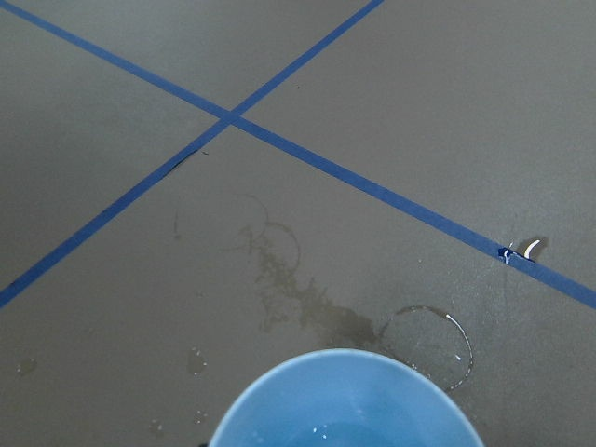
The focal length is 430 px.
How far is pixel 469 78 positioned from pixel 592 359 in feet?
0.726

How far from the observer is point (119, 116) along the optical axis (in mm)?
335

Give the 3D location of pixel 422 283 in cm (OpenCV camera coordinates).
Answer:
(6.7, 3.4, 23.3)

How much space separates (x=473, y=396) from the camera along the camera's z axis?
198 mm

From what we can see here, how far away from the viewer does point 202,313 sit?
23.1 centimetres

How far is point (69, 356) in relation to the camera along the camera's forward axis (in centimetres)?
22.2

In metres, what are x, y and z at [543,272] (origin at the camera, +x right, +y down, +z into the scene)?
(0.133, 0.027, 0.232)

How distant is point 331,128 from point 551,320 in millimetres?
183

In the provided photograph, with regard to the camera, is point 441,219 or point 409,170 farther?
point 409,170

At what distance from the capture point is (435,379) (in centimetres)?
20.3

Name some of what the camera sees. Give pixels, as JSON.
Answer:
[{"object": "water", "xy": [341, 432]}]

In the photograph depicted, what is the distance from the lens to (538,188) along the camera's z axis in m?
0.267

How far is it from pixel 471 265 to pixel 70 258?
234 millimetres

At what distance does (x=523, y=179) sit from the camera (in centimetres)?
27.2

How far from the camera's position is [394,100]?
32.6 centimetres

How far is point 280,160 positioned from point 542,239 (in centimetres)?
16.8

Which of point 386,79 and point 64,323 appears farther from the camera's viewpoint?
point 386,79

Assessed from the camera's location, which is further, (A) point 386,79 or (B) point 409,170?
(A) point 386,79
